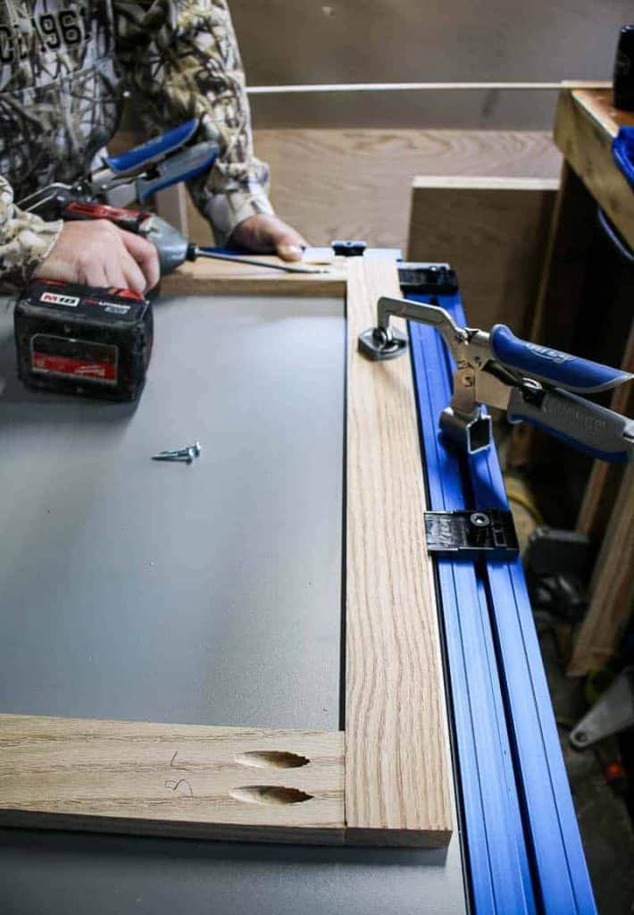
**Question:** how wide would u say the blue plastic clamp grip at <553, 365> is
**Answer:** 0.027 m

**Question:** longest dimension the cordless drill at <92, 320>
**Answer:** 0.198 m

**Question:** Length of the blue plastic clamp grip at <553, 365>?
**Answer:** 0.117 m

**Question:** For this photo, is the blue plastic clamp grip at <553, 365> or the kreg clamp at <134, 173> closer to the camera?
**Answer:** the blue plastic clamp grip

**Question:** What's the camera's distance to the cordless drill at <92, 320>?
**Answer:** 1.113 m

